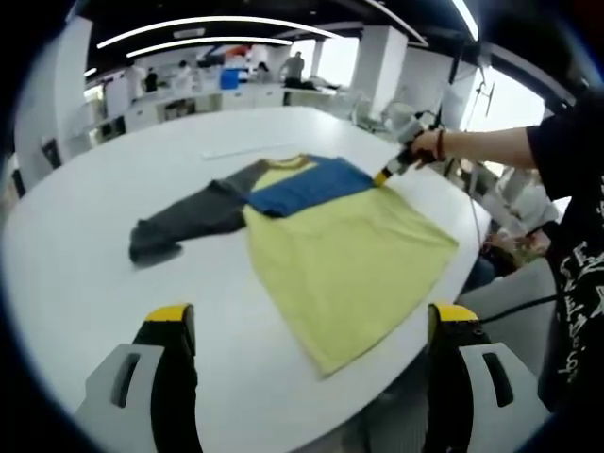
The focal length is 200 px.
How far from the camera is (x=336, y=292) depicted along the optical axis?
0.785 ft

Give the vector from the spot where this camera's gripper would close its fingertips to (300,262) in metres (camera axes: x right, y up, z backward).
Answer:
(-0.009, -0.006, -0.141)

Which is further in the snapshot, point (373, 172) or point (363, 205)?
point (373, 172)

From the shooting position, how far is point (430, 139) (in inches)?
12.89

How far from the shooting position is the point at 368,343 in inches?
7.51

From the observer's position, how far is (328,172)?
0.47 meters

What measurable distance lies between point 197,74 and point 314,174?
2308mm

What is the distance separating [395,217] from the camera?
14.84 inches

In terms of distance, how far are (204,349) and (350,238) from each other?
261mm

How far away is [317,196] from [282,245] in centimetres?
14.2

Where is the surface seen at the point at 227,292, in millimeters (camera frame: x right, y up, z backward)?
(-98, -86, -216)

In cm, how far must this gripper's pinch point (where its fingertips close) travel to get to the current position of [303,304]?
10.8

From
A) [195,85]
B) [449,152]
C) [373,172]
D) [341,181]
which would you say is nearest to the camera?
[449,152]

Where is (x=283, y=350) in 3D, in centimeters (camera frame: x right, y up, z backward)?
(-2.7, -13.5, -17.5)

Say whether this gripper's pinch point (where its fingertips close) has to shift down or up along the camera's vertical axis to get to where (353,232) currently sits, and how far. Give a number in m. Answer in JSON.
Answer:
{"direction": "up", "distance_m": 0.031}

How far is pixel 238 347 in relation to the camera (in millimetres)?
169

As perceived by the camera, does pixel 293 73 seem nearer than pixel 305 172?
No

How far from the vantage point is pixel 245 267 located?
0.809 feet

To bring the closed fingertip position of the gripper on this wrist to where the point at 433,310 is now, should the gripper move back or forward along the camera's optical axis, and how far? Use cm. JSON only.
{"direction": "back", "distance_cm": 3.9}

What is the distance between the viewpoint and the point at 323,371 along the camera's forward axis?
0.16 m

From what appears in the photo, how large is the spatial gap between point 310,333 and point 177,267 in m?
0.19

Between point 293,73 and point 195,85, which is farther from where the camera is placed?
point 293,73

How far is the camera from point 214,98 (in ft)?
6.92

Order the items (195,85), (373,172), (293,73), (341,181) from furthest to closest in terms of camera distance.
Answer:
(293,73), (195,85), (373,172), (341,181)

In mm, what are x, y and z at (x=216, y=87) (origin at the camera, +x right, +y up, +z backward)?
(-1097, 1575, -1792)

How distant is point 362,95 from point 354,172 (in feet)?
8.01

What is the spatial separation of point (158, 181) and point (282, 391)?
18.26 inches
